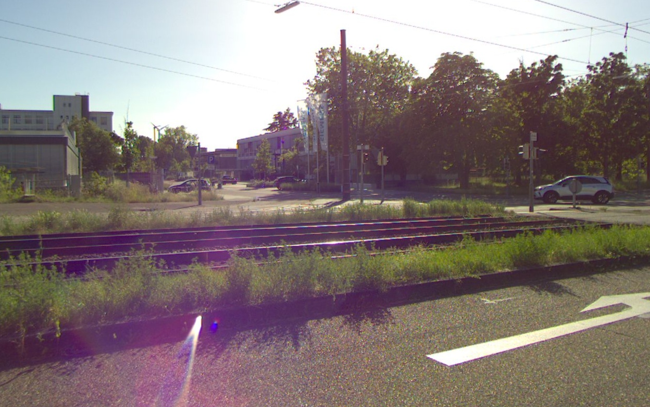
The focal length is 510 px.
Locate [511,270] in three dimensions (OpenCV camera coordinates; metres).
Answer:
(2.57, 0.87, 7.56)

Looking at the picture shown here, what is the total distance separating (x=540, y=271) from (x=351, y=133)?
50.6 meters

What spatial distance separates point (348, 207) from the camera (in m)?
16.5

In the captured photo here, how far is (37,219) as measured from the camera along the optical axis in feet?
36.0

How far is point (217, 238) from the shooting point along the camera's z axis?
424 inches

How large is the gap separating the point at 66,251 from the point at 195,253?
7.77ft

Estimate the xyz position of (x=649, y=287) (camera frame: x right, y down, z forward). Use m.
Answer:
(4.18, 1.02, 7.27)

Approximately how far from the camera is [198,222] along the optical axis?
13.0 meters

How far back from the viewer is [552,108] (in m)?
52.1

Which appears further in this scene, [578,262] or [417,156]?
[417,156]

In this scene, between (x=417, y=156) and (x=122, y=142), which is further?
(x=417, y=156)

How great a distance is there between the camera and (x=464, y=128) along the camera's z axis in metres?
45.1

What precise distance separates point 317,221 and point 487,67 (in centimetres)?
4075

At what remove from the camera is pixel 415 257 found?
22.9 feet

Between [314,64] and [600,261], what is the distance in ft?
202

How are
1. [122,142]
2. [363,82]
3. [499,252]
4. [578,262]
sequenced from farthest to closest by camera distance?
[363,82], [122,142], [578,262], [499,252]

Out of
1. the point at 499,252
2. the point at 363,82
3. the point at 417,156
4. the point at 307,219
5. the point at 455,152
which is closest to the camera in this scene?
the point at 499,252

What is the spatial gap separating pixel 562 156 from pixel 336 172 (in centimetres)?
3390

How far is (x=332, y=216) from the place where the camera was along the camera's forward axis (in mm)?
15481

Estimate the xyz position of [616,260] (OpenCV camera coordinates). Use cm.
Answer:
(479, 88, 919)

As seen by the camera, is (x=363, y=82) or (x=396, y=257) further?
(x=363, y=82)

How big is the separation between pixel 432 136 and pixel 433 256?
41.4m

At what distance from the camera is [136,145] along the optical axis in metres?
31.9
